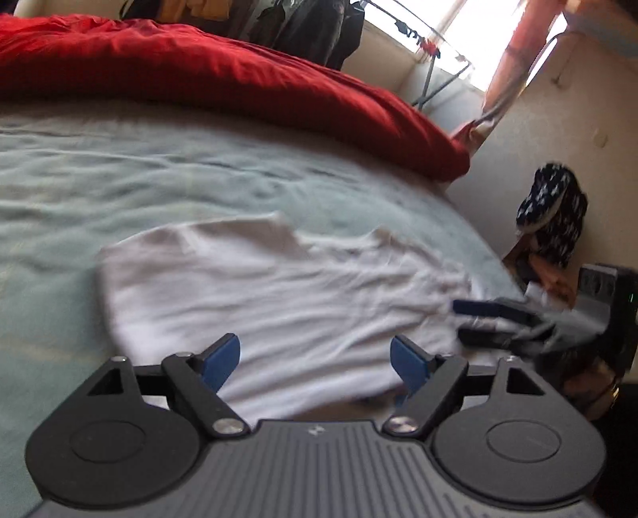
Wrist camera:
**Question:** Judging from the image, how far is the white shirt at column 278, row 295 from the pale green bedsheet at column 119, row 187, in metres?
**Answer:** 0.189 metres

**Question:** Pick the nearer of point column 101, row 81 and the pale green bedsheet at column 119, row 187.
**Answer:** the pale green bedsheet at column 119, row 187

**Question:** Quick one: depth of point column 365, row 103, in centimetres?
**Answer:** 63.0 centimetres

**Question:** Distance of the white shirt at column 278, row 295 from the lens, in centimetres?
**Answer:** 22.9 centimetres

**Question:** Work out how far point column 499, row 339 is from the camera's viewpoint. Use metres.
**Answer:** 0.255 metres

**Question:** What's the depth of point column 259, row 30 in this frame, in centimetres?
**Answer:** 142.0 centimetres

